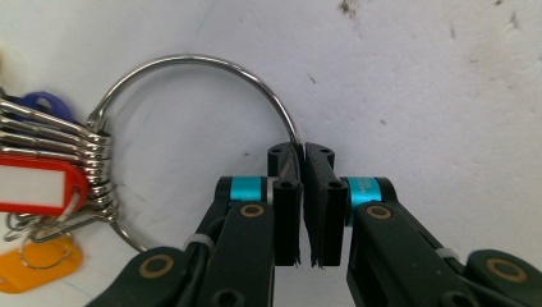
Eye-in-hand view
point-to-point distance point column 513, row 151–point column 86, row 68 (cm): 16.7
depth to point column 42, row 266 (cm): 12.4
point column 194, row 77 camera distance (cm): 10.4
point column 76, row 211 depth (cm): 11.2
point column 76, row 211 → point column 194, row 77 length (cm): 7.3
